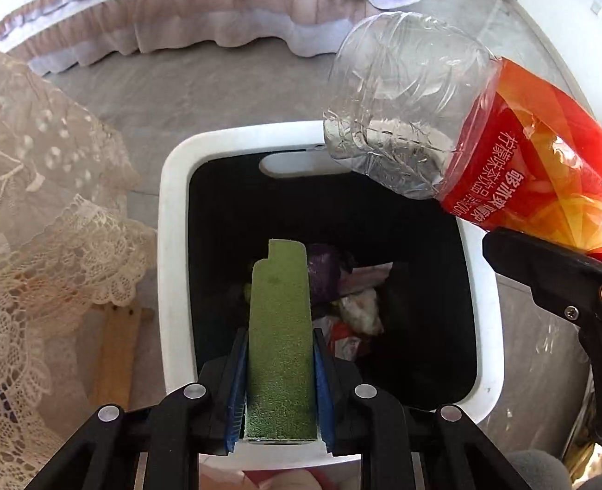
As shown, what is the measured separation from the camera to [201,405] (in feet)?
0.215

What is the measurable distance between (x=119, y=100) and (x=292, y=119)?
0.452m

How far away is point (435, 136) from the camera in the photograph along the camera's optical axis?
2.61 inches

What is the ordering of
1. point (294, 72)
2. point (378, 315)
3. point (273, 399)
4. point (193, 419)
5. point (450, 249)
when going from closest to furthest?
1. point (193, 419)
2. point (273, 399)
3. point (450, 249)
4. point (378, 315)
5. point (294, 72)

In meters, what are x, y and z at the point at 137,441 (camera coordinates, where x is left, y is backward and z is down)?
(0.042, -0.052, 0.051)

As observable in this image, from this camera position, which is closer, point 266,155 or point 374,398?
point 374,398

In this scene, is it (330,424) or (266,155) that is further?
(266,155)

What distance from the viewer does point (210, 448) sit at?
0.058 meters

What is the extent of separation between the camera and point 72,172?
9.32 inches

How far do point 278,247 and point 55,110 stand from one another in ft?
0.962

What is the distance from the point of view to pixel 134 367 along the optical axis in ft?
1.214

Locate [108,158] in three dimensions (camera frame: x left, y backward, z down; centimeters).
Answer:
(25.0, -30.2, -12.2)

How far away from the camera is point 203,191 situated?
184mm

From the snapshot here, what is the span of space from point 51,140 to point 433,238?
14.65 inches

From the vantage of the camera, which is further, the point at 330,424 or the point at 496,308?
the point at 496,308

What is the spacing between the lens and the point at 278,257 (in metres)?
0.124

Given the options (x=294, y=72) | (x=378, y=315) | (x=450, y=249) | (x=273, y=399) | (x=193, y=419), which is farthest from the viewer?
(x=294, y=72)

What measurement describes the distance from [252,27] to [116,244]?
595 millimetres

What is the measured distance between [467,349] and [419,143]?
0.148 meters

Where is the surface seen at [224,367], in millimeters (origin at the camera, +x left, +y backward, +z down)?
(25, -85, 40)

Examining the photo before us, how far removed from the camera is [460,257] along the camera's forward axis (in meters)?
0.169

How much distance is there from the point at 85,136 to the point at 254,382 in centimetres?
34.1

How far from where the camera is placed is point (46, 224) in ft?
0.345
